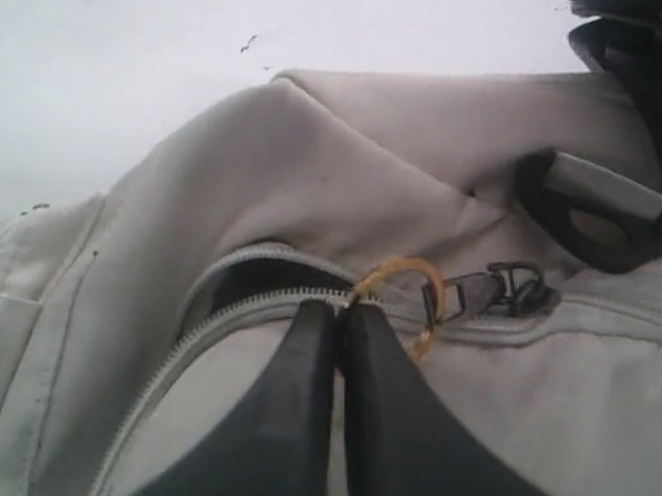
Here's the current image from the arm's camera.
point <320, 42>/point <23, 163> closer to camera ... point <23, 163>
farther one between point <549, 14> and point <69, 45> ... point <549, 14>
point <121, 35> depth (from camera) (millimetres) ... 321
point <116, 98> camera depth (millimetres) ... 313
point <169, 65> camera range (millimetres) ... 323
